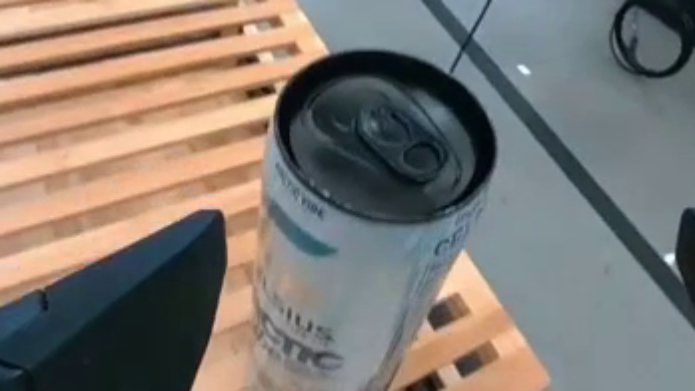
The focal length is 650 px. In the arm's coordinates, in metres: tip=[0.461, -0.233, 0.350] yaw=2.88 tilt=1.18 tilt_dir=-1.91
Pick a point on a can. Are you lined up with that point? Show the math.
Can: pixel (378, 160)
Spot straight below the gripper: below the image
Offset right in the image ≈ -0.010 m
Offset up in the image ≈ 0.038 m
Image right, in the arm's axes = (cos(yaw), sin(yaw)) = (cos(2.88), sin(2.88)) = (-0.966, 0.259)
Image up, in the arm's axes = (-sin(yaw), cos(yaw)) = (-0.259, -0.966)
Move = offset right · image right + offset up · image up = -0.010 · (-0.966, 0.259) + 0.038 · (-0.259, -0.966) = (0.000, -0.039) m
Goal = tip + move = (0.461, -0.233) + (0.000, -0.039) = (0.461, -0.272) m
Distance to move = √(0.000² + (-0.039)²) = 0.039 m
Lined up (within 0.02 m)? 0.039 ≥ 0.02, so no
